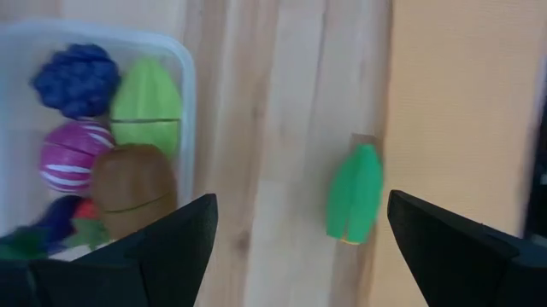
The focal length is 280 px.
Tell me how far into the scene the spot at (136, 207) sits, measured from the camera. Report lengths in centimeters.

16.4 centimeters.

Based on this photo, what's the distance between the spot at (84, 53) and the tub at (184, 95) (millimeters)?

Looks like 67 millimeters.

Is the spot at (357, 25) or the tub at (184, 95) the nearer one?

The tub at (184, 95) is closer.

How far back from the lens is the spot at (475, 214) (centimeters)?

About 29.8 centimeters.

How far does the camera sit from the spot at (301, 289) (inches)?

Looks like 10.9 inches.

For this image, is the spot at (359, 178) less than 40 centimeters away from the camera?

yep

